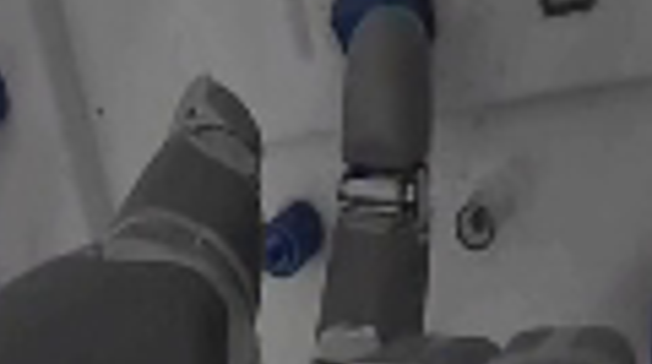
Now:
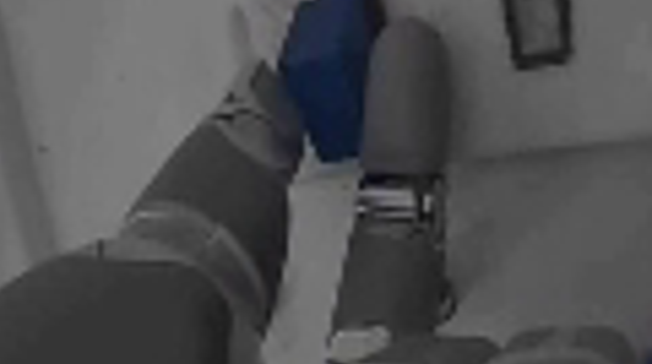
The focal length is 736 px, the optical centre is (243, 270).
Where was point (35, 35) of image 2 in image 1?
[92, 3]
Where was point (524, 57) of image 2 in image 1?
[552, 5]
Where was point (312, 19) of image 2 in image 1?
out of view
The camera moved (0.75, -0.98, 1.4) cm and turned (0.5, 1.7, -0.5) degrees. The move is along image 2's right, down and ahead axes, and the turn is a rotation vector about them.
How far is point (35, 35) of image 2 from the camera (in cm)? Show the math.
Same point in image 1: (92, 3)
Lens distortion: too large to triangulate
Depth by eye ≈ 20.2 cm
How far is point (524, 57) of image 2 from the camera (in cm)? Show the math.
Same point in image 1: (552, 5)
Lens distortion: too large to triangulate
Depth by eye ≈ 12.4 cm
